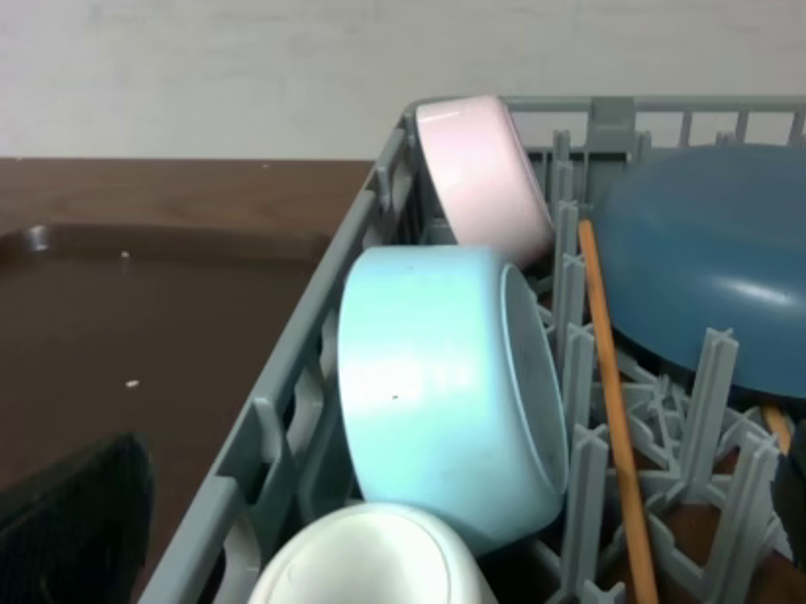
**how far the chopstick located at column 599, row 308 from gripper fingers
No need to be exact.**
approx. 9 in

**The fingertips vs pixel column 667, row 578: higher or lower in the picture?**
higher

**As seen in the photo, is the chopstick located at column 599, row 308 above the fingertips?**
yes

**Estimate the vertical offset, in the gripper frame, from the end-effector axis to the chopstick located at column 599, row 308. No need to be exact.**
down: 3 in

